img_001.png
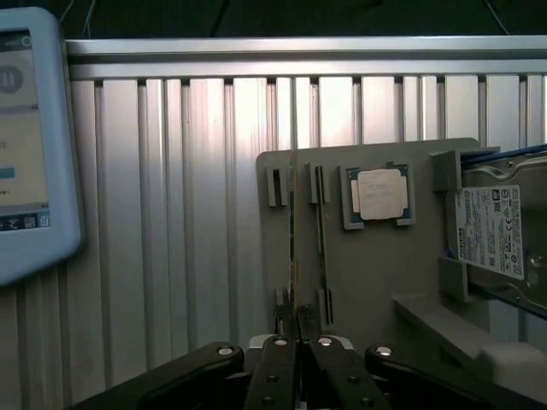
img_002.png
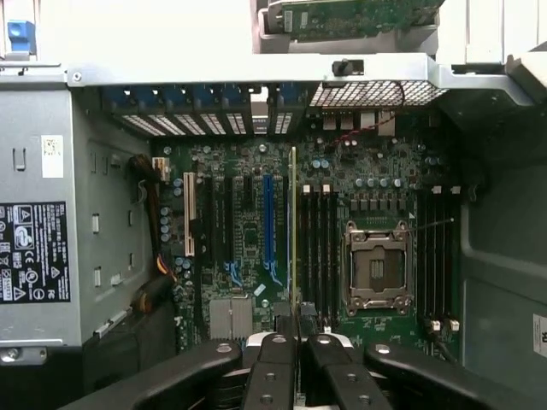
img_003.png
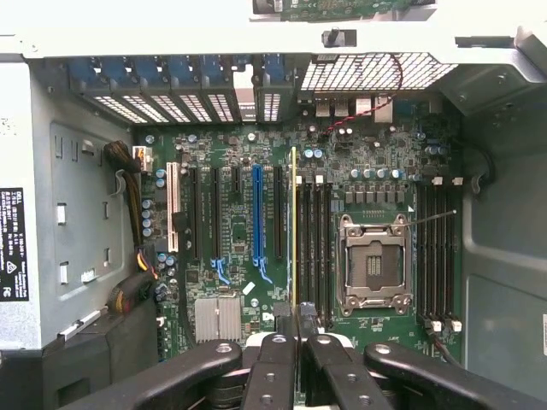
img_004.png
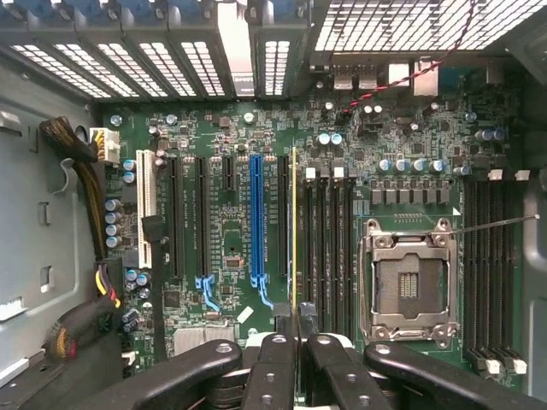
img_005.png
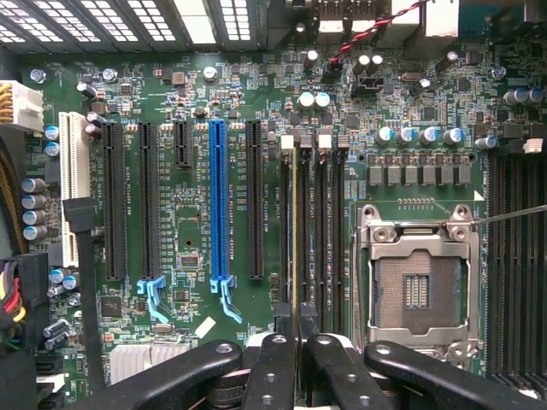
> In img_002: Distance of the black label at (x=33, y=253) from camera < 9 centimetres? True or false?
false
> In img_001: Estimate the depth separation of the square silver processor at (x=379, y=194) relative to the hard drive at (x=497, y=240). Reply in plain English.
Close to 5.7 centimetres.
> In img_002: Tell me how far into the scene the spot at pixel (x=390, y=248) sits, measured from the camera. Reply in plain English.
Depth: 35.8 centimetres.
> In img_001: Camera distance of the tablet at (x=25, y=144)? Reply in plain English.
About 27.6 centimetres.
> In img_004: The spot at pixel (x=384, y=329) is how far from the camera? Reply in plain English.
It's roughly 25.8 centimetres from the lens.
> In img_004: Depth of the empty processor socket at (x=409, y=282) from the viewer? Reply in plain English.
The camera is 26.1 centimetres from the empty processor socket at (x=409, y=282).
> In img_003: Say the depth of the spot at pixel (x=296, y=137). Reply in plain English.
I'd estimate 33.8 centimetres.
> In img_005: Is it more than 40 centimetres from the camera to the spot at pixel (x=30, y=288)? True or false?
false
